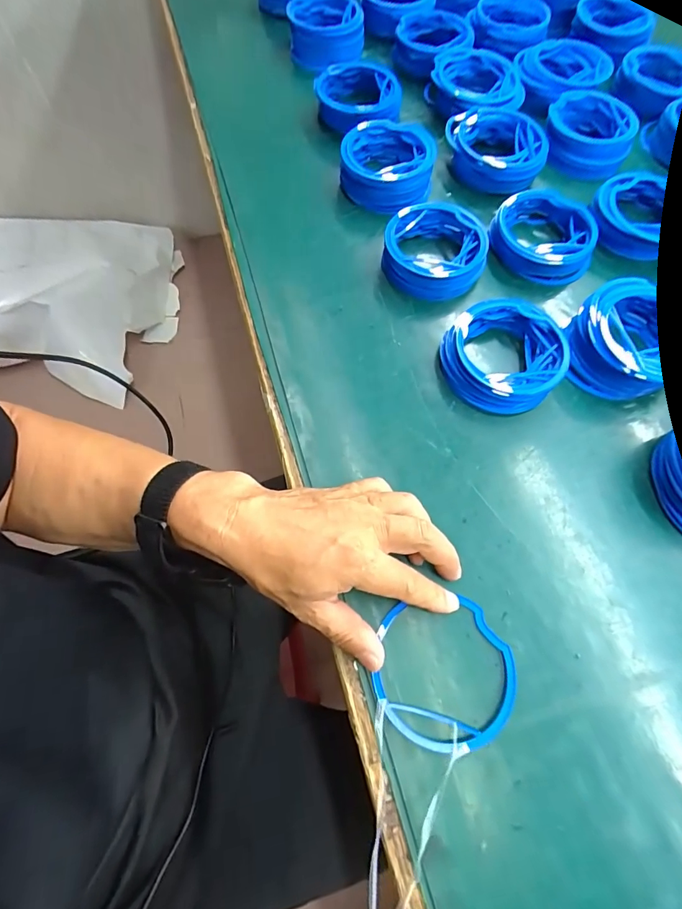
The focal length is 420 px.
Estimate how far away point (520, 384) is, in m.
0.345
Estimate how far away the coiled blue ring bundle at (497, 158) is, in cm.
45.7
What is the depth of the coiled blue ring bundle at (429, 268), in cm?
40.1
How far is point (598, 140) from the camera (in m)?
0.457
